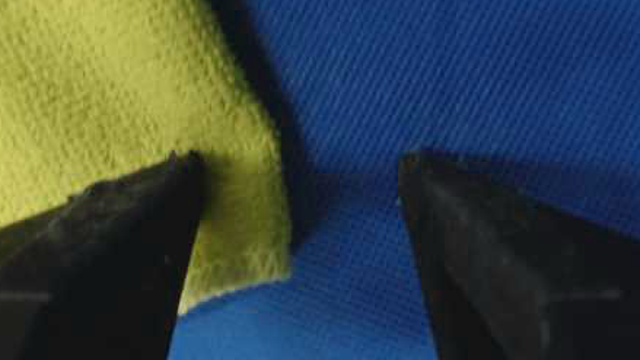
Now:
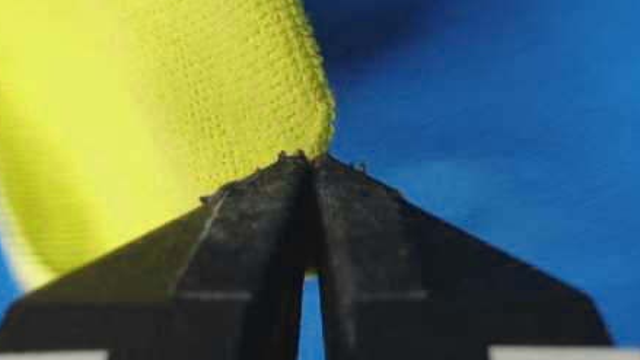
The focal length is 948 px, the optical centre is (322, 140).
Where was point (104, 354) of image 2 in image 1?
on the gripper
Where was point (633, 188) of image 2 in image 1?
out of view
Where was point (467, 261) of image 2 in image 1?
on the gripper
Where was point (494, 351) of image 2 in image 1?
on the gripper
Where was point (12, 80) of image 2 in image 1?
out of view
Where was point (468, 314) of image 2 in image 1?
on the gripper
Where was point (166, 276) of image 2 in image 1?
on the gripper
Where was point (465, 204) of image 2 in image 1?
hidden
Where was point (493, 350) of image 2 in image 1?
on the gripper
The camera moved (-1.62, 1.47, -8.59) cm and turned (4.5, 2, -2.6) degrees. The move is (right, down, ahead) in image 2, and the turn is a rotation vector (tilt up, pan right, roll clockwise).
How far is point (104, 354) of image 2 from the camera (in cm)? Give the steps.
Match in image 1: it moves with the camera, so can't triangulate
Depth ≈ 7.9 cm
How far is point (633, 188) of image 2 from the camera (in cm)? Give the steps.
Match in image 1: out of view, so can't triangulate
Depth ≈ 25.2 cm
